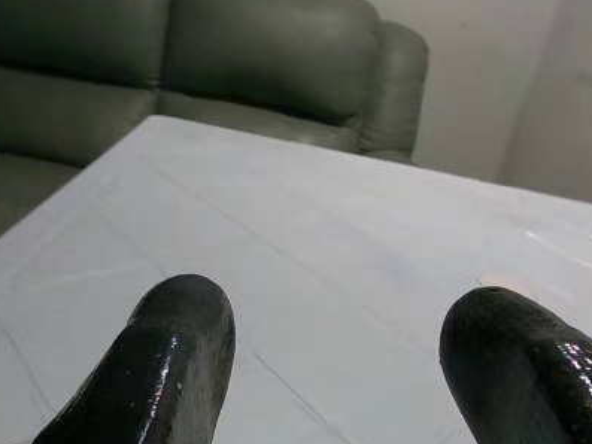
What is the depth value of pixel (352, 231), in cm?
Close to 57.7 cm.

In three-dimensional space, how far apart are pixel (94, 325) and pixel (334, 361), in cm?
Somewhere around 13.7 cm.

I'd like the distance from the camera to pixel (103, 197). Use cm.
About 52.4 cm.

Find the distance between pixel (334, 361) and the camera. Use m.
Around 0.350 m.

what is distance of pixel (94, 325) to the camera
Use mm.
Looks like 334 mm.

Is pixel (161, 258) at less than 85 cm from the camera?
Yes.

